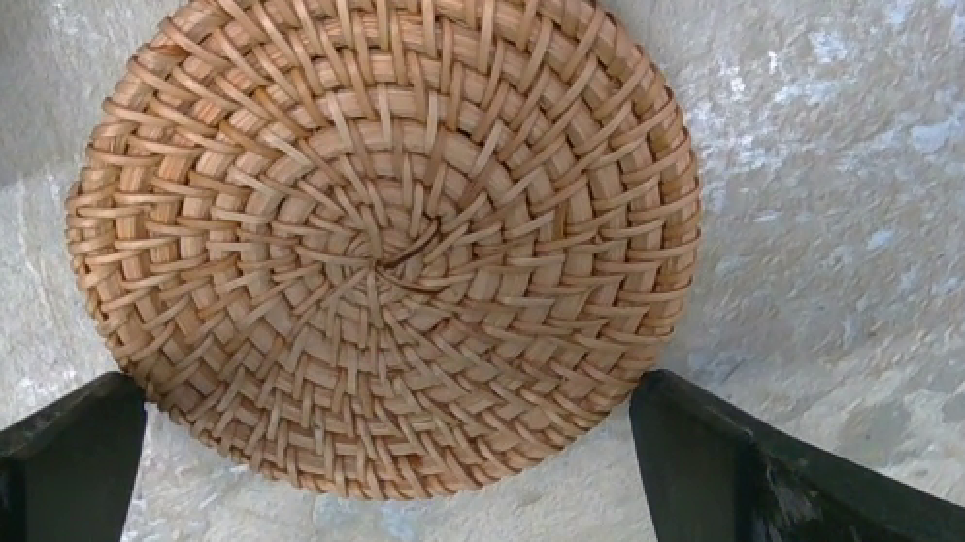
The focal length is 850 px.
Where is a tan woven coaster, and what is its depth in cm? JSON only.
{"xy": [383, 208], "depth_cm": 13.0}
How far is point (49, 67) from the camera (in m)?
0.126
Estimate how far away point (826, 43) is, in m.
0.124
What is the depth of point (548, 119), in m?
0.123
